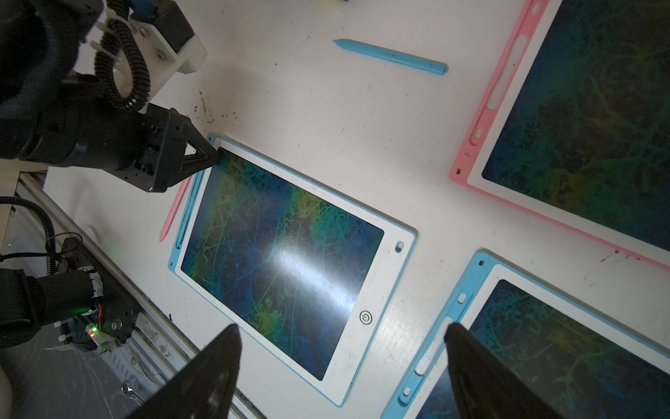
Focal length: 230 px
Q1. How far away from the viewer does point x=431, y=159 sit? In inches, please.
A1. 8.7 inches

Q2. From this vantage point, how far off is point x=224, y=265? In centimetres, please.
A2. 29.9 centimetres

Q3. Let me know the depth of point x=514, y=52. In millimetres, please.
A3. 199 millimetres

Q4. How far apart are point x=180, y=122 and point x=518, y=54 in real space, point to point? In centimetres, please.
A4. 31.2 centimetres

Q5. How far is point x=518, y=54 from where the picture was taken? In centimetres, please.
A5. 19.8 centimetres

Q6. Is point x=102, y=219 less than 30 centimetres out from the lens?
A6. no

